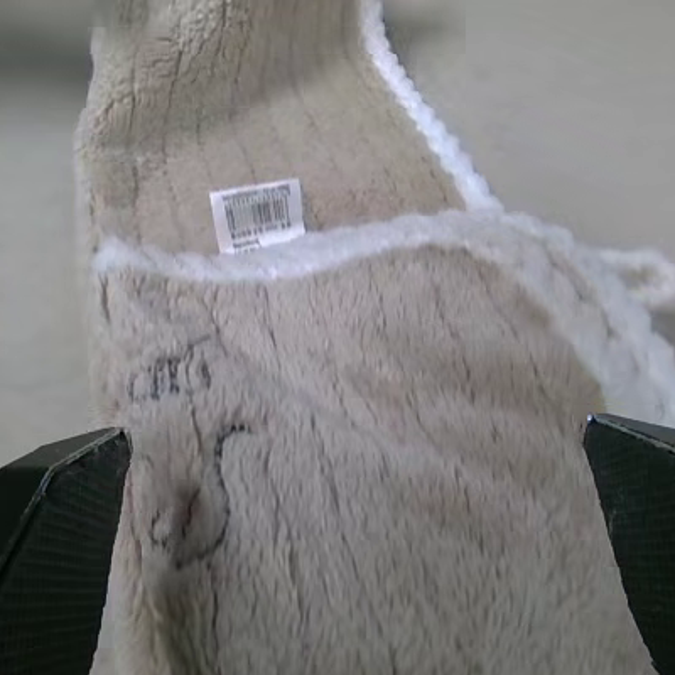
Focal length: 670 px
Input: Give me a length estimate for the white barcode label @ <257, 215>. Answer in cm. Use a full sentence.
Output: The object referred to as the white barcode label @ <257, 215> is roughly 2.2 cm long.
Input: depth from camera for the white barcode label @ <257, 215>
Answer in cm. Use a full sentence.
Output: The z-distance from the camera to the white barcode label @ <257, 215> is 16.2 cm.
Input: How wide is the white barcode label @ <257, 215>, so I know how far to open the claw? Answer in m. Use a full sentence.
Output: The true width of the white barcode label @ <257, 215> is 0.015 m.
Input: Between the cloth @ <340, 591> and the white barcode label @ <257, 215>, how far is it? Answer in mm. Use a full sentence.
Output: The cloth @ <340, 591> lies at a distance from the white barcode label @ <257, 215> of about 96 mm.
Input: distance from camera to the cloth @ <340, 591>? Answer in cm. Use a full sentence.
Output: The cloth @ <340, 591> has a depth from the camera of 10.3 cm.
